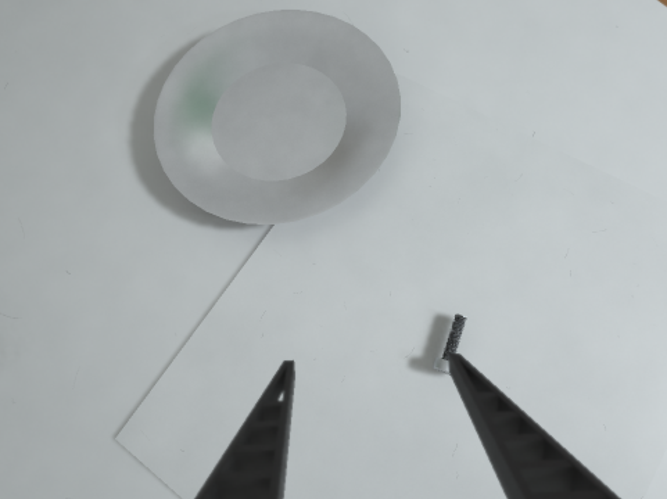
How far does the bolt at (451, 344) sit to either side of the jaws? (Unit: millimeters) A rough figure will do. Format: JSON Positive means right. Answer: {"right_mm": 69}
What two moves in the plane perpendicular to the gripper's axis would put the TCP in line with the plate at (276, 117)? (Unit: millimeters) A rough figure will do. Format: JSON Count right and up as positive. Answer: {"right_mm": -50, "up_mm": 55}
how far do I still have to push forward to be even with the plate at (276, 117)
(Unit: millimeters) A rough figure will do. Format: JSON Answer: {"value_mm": 270}
